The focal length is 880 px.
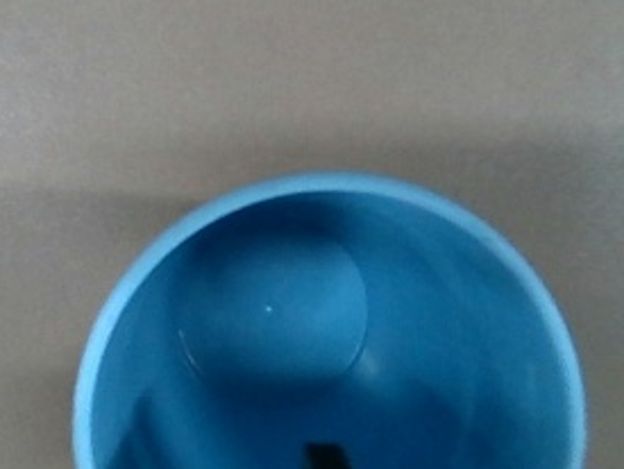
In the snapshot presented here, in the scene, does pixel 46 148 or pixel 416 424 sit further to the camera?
pixel 46 148

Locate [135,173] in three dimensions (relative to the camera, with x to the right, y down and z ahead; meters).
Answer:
(-0.049, -0.017, 0.237)

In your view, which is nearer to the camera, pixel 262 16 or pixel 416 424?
pixel 416 424

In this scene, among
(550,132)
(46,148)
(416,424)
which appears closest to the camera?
(416,424)

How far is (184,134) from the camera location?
0.24m

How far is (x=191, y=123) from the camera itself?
0.24 meters

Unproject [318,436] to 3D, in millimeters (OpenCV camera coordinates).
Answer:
(1, 50, 225)

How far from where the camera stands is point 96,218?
23.7cm

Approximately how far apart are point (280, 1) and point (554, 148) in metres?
0.09

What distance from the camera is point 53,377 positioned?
0.24 m

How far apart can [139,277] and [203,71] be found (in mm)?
113

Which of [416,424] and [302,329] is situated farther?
[302,329]

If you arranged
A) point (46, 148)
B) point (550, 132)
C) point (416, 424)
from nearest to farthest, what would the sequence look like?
point (416, 424), point (46, 148), point (550, 132)

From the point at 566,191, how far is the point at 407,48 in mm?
59

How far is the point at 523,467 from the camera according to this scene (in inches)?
6.44

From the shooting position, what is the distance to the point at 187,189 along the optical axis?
0.24 m

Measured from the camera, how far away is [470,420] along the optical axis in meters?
0.19

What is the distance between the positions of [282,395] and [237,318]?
2.4cm

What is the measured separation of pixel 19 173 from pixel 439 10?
12.3cm

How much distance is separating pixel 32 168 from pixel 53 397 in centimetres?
6.4

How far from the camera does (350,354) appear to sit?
245 mm

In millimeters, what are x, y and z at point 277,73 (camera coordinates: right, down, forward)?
(-10, -44, 240)

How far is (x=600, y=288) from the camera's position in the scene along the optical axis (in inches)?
10.21
